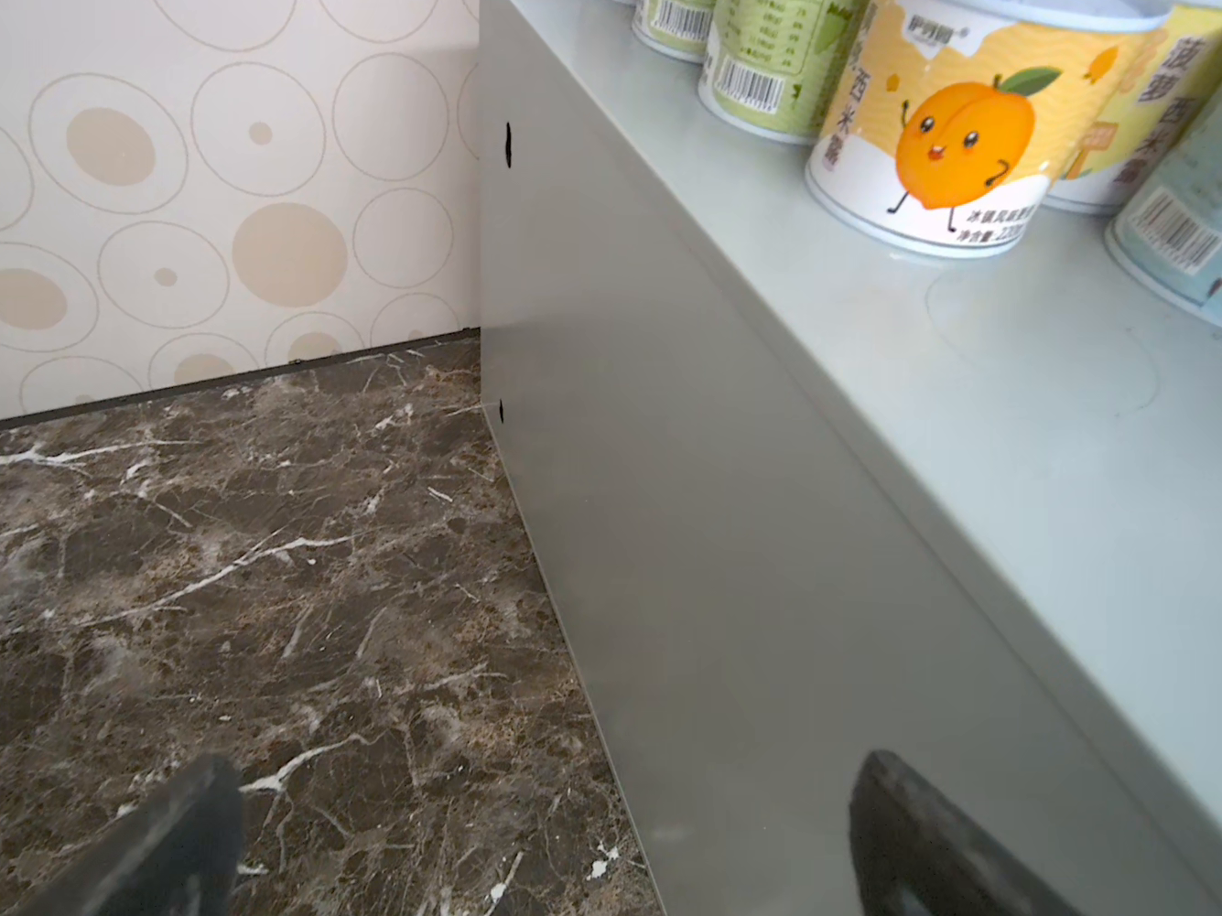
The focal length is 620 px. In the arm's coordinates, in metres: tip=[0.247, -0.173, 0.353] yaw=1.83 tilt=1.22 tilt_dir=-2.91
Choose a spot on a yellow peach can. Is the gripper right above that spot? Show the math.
Yellow peach can: pixel (999, 39)
Spot straight below the gripper: below the picture
Offset right in the picture ~ 0.114 m
Offset up in the picture ~ 0.150 m
Picture right, in the arm's axes = (cos(yaw), sin(yaw)) = (cos(1.83), sin(1.83)) = (-0.256, 0.967)
Picture up, in the arm's axes = (-sin(yaw), cos(yaw)) = (-0.967, -0.256)
Move = offset right * picture right + offset up * picture up = 0.114 * (-0.256, 0.967) + 0.150 * (-0.967, -0.256) = (-0.174, 0.072) m
Goal = tip + move = (0.247, -0.173) + (-0.174, 0.072) = (0.073, -0.101) m
Distance to move = sqrt((-0.174)**2 + 0.072**2) = 0.188 m
Lined up (within 0.02 m)? 0.188 >= 0.02, so no
